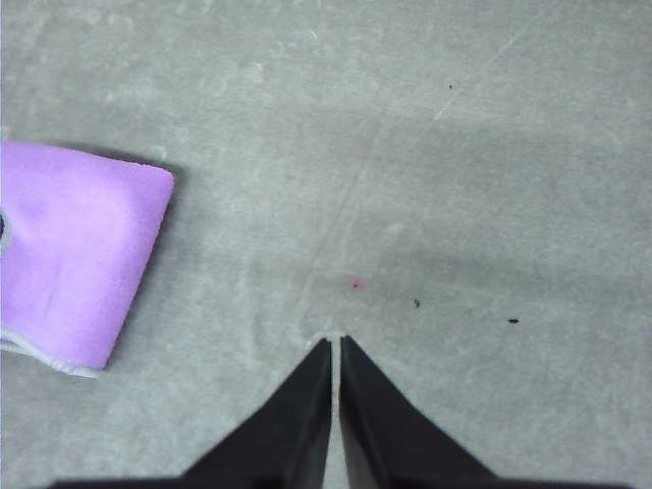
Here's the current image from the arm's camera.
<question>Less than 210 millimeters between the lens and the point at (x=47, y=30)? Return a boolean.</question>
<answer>False</answer>
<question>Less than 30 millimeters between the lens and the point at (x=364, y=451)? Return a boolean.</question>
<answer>False</answer>
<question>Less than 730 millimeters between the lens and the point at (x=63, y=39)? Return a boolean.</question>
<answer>True</answer>
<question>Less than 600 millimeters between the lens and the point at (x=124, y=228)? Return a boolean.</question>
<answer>True</answer>
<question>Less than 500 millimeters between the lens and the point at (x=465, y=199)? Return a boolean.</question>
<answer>True</answer>
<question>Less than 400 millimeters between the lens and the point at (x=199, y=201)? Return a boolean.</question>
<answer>True</answer>
